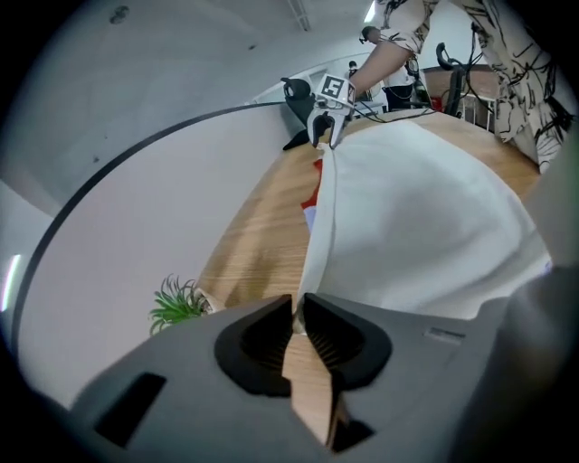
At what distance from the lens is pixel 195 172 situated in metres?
0.235

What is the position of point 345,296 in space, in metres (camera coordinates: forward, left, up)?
(0.109, -0.045, -0.059)

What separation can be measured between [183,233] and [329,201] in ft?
0.833

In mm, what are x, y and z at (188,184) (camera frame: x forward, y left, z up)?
(220, 205, 86)

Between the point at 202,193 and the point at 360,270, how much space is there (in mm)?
304

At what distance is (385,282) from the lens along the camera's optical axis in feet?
0.322

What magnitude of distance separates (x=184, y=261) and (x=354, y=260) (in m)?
0.264

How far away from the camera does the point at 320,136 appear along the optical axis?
0.364 meters

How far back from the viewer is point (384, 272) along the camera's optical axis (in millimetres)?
103

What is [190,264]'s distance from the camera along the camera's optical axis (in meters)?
0.209

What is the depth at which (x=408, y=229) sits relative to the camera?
0.115 metres

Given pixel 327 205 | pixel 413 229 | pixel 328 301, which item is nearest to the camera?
pixel 328 301

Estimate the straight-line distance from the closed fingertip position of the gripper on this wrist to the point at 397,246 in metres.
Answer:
0.096

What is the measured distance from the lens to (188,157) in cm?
21.8

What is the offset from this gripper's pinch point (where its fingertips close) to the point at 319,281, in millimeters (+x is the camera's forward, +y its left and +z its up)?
(21, -17, 0)

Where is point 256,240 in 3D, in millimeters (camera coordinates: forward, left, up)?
(221, 63, -18)

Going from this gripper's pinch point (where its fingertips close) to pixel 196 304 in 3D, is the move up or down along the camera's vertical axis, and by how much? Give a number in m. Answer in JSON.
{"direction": "down", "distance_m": 0.020}

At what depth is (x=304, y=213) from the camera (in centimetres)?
20.9

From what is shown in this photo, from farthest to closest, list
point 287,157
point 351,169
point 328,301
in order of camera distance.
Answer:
point 287,157 → point 351,169 → point 328,301

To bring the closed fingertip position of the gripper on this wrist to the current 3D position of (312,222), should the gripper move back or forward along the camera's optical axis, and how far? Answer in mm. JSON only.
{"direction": "forward", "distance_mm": 70}

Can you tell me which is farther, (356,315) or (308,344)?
(308,344)

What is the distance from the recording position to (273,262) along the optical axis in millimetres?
174

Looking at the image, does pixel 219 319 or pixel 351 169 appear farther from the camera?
pixel 351 169

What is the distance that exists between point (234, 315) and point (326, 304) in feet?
0.192

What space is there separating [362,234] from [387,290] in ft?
0.204

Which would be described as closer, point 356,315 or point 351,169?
point 356,315

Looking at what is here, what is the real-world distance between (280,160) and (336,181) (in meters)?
0.375
